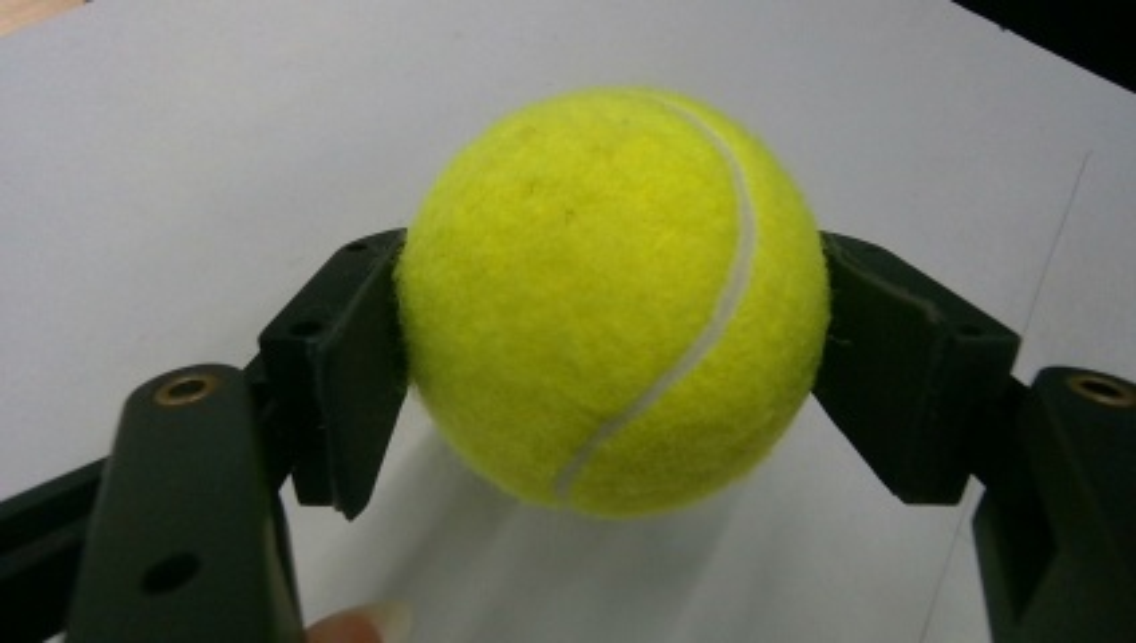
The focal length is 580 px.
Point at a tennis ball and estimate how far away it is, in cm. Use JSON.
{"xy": [612, 277], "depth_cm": 7.5}
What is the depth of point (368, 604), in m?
0.116
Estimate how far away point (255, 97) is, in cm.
17.7
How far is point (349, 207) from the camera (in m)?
0.163
